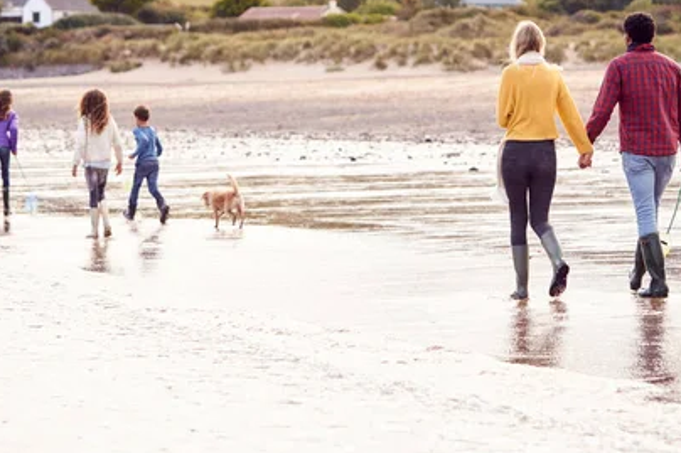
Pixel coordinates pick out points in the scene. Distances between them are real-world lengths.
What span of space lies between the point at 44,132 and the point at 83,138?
20742 millimetres

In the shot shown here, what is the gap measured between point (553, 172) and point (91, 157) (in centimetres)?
608

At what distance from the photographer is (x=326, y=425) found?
6.56 metres

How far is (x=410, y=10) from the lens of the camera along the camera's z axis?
74.4m

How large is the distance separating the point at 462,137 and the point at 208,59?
3358 centimetres

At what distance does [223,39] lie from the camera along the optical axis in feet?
209

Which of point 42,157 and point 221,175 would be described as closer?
point 221,175

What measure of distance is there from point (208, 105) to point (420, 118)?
9545 mm

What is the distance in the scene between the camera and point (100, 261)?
40.2ft

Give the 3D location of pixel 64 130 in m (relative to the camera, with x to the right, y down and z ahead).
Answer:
(-6.46, -2.25, 35.37)

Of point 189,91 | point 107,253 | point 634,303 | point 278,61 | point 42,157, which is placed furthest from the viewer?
point 278,61

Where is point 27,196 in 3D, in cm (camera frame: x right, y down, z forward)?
(-369, -36, 1784)

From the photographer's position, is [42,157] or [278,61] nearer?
[42,157]

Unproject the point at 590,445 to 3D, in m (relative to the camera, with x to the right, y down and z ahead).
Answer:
(1.01, 0.88, 6.09)

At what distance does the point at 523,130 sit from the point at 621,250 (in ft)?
8.64

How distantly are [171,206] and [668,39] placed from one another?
4024 cm

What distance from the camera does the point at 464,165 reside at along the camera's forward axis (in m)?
21.2

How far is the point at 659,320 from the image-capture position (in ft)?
29.0

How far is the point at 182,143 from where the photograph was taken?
2846 centimetres

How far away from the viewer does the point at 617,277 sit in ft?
35.0

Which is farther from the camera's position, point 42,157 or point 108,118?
point 42,157

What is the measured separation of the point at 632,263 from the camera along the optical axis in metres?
11.3

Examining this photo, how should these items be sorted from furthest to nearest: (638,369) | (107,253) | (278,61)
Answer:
(278,61) > (107,253) > (638,369)
